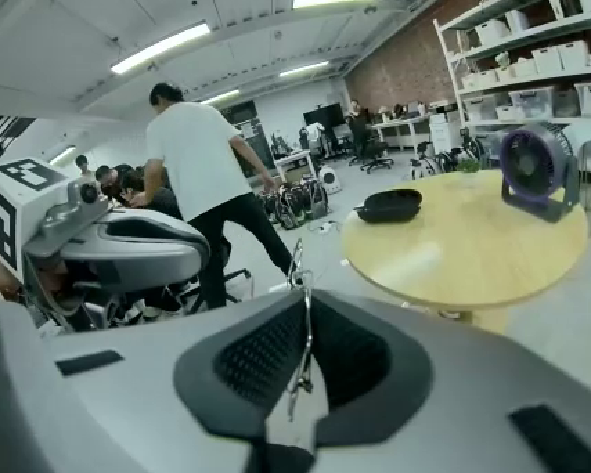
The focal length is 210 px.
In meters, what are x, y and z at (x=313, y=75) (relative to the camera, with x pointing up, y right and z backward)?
(4.094, 0.428, -4.314)

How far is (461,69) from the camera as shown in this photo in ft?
5.623

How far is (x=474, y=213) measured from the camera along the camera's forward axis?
377 millimetres

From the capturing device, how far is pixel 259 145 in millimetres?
4948

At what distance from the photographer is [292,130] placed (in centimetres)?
495.7

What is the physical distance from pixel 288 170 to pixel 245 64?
2.509 metres

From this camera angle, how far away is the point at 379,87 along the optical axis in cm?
388.5

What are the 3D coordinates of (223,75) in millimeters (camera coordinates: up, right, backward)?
(3305, -1605, -3459)

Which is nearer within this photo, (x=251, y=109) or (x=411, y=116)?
(x=411, y=116)

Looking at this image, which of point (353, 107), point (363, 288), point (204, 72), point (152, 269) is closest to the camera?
point (152, 269)

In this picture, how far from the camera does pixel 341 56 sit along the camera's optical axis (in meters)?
3.703

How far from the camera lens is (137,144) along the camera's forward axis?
11.005ft

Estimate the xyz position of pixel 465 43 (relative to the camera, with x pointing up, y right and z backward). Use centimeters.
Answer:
(206.6, 195.9, -126.9)

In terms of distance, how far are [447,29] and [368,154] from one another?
7.659ft

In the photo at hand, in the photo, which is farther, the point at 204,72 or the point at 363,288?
the point at 204,72

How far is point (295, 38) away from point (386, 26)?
1904 mm

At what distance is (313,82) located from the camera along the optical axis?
450.1cm

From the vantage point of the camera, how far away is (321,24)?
94.00 inches

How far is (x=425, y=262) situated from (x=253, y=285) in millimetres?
1620

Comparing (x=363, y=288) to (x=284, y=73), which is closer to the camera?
(x=363, y=288)

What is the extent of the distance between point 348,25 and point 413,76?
1.607 meters

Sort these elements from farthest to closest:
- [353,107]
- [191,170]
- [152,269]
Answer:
[353,107]
[191,170]
[152,269]

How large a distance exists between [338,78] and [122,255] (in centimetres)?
620.8
